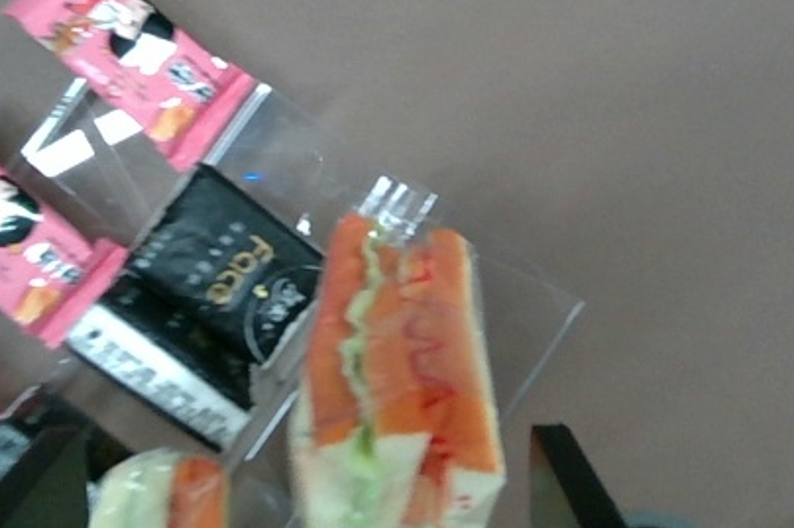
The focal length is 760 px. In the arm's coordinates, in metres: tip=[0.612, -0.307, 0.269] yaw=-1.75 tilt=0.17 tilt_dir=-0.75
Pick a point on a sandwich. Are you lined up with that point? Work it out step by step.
Sandwich: at (399, 468)
Going straight down, the gripper lands at: (311, 376)
Offset right in the image ≈ 0.020 m
Offset up in the image ≈ -0.018 m
Image right, in the arm's axes = (cos(yaw), sin(yaw)) = (cos(-1.75), sin(-1.75)) = (-0.178, -0.984)
Image up, in the arm's axes = (-sin(yaw), cos(yaw)) = (0.984, -0.178)
Move = offset right × image right + offset up × image up = 0.020 × (-0.178, -0.984) + (-0.018) × (0.984, -0.178) = (-0.021, -0.016) m
Goal = tip + move = (0.612, -0.307) + (-0.021, -0.016) = (0.591, -0.323) m
Distance to move = √((-0.021)² + (-0.016)²) = 0.026 m
Lined up (within 0.02 m)? 0.026 ≥ 0.02, so no
